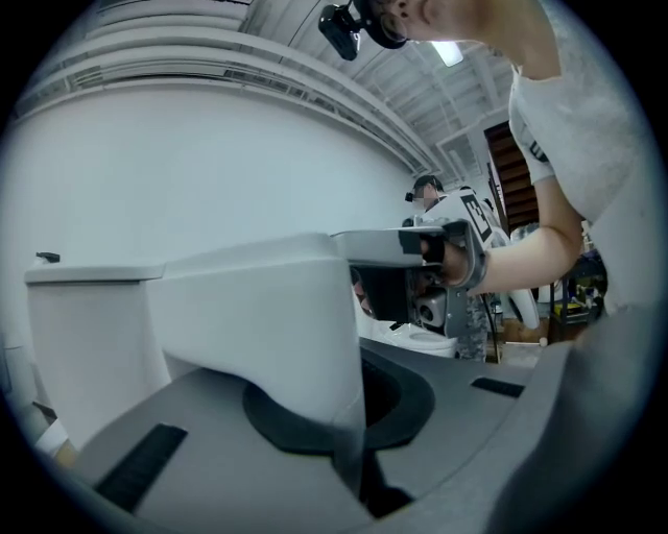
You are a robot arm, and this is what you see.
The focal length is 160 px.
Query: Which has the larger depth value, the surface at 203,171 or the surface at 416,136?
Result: the surface at 416,136
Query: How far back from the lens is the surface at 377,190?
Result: 4.9 feet
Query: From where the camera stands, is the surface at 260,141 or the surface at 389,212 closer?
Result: the surface at 260,141
